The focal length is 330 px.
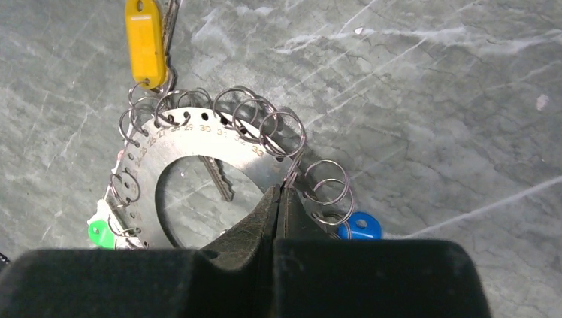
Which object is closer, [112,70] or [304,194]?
[304,194]

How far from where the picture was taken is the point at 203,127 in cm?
18.0

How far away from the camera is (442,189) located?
149mm

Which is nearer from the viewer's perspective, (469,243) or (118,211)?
(469,243)

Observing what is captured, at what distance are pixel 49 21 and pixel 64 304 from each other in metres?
0.229

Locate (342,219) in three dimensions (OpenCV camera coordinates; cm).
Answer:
(3.2, 3.1, 17.0)

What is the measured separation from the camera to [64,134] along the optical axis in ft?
0.749

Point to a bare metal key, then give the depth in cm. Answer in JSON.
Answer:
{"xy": [216, 176], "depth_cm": 19.0}

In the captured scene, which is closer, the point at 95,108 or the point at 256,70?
the point at 256,70

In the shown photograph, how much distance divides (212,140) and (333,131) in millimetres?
67

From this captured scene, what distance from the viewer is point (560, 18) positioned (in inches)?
4.48

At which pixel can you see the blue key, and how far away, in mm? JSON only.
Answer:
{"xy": [360, 226], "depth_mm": 168}

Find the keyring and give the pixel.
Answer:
(196, 136)

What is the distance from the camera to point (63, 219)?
10.26 inches

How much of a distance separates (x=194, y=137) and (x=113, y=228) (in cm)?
10.2

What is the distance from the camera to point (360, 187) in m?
0.164

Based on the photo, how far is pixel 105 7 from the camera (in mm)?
183

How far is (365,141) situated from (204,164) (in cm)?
9.2

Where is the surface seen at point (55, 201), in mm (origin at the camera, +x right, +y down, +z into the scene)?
(-173, 33, 257)

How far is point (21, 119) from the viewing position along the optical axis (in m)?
0.240

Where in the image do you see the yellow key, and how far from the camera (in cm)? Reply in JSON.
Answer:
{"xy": [143, 40], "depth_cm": 17.5}
